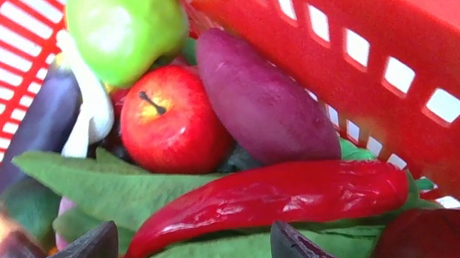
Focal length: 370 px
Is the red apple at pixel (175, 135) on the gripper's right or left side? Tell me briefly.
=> Confirmed: left.
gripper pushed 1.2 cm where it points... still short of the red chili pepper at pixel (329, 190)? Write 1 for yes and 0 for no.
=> 1
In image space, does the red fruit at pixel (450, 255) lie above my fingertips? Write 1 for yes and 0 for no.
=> 0.
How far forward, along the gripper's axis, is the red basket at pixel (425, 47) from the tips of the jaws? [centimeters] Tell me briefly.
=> The red basket: 1.5 cm.
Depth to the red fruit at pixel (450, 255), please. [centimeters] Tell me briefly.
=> Maybe 12.8 cm.
